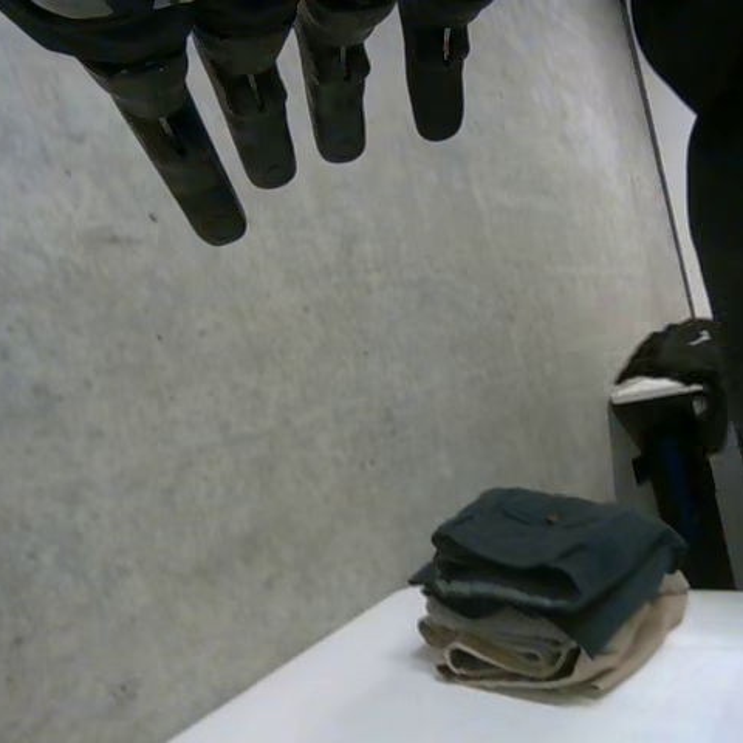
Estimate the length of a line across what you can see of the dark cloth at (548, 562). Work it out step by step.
Actual size ≈ 21.9 cm
Edges: (439, 529), (655, 595)
Size in pixels = √((655 - 439)² + (595 - 529)²) = 226 px
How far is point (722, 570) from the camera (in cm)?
186.6
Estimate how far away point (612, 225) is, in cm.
206.5
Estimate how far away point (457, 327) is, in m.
1.236
